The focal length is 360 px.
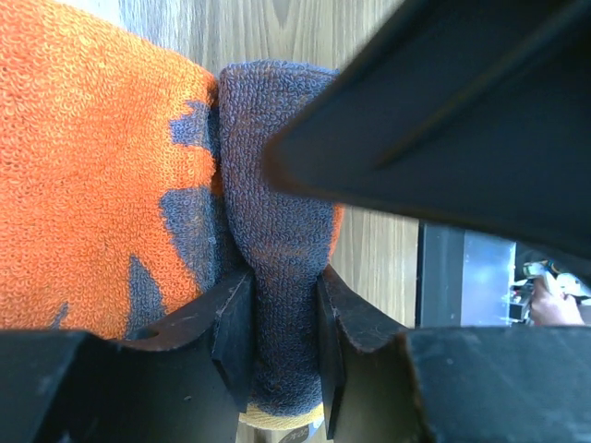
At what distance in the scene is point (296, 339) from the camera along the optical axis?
4.99 inches

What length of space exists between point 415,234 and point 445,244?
0.277 feet

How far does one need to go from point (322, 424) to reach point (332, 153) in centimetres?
17.3

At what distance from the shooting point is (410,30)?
76 millimetres

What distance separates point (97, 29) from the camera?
0.309ft

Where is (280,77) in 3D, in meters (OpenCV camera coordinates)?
(-0.006, -0.047, 0.113)

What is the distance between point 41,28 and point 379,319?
105 mm

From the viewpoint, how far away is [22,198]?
0.279 feet

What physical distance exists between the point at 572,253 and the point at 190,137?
106mm

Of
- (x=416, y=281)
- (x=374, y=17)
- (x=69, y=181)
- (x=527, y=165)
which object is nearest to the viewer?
(x=527, y=165)

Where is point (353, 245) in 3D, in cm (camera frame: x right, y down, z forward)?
(3.4, 1.1, 22.5)

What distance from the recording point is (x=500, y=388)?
1.21 inches

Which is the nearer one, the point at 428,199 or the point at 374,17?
the point at 428,199

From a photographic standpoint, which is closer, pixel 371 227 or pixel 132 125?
pixel 132 125

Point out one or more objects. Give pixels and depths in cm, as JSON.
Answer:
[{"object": "orange towel", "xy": [92, 166], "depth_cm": 9.7}]

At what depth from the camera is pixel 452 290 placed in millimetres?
395

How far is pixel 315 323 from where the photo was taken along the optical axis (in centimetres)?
12.8

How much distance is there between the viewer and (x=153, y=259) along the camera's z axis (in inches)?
4.44
